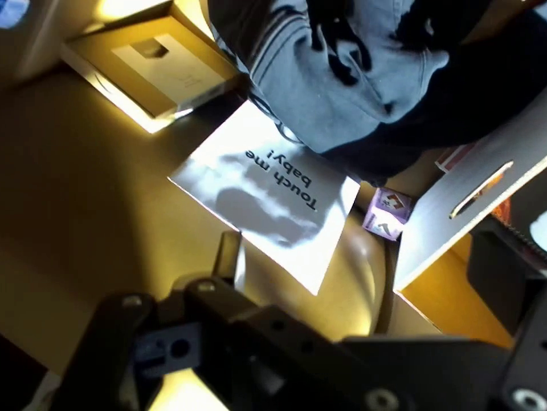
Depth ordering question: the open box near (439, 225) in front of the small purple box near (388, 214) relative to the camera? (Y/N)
Y
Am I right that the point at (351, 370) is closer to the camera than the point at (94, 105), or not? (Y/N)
Y
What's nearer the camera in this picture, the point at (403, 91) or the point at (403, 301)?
It looks like the point at (403, 91) is nearer.
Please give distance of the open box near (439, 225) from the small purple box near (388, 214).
The distance is about 151 mm.
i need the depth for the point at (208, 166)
553 mm, roughly.
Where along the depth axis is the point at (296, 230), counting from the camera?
Close to 567 mm.
